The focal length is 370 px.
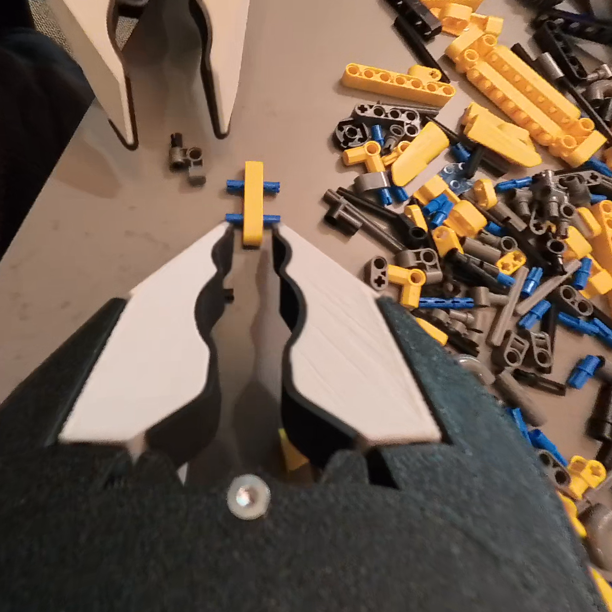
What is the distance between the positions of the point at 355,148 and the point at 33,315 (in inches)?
6.16

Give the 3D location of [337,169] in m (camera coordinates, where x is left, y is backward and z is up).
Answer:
(-0.014, -0.173, 0.067)

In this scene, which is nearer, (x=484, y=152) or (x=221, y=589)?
(x=221, y=589)

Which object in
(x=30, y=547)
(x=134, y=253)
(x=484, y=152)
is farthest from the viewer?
(x=484, y=152)

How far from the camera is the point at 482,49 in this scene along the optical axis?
195mm

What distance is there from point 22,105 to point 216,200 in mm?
208

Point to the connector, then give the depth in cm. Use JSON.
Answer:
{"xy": [187, 162], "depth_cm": 15.3}

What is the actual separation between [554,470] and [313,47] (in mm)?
217

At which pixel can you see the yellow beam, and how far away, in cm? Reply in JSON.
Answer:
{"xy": [252, 200], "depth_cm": 15.3}

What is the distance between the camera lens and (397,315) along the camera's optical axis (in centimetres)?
9.5

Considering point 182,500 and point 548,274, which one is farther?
point 548,274

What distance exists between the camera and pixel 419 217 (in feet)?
0.553

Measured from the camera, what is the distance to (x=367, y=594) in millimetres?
49

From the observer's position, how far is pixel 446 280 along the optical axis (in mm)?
167

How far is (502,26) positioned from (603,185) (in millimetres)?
105

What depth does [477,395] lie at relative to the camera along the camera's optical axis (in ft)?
0.259

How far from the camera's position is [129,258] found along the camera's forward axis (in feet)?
0.480

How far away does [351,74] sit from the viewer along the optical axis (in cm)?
17.7

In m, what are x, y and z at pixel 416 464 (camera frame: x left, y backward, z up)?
(-0.017, -0.067, -0.025)
